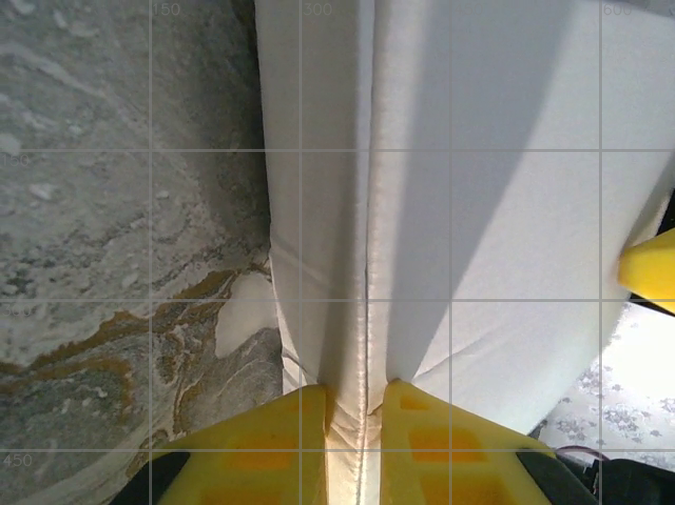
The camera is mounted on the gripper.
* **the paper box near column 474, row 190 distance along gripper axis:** 1.4 centimetres
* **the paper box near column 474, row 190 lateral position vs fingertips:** right 2.5 centimetres
